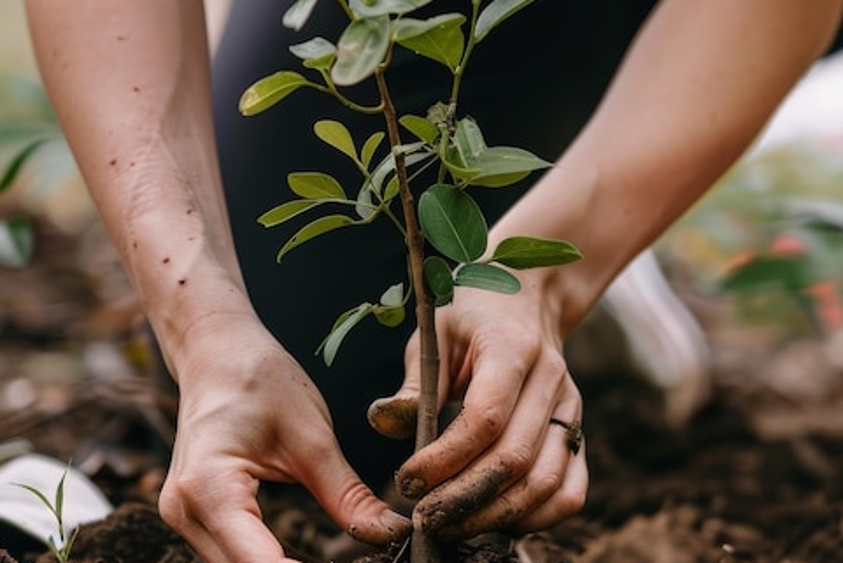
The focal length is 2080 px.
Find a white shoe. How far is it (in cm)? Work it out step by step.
Position in the image: (647, 339)
Edges: (605, 292), (705, 402)
Span in the image = √((705 − 605)² + (402 − 292)²) = 149 px
Real span ≈ 10.3 cm
Depth = focal length × real span / span in the image = 2080 × 10.3 / 149 = 143.8 cm
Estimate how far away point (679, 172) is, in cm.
104.1
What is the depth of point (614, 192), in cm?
102.1
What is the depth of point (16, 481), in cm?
107.7
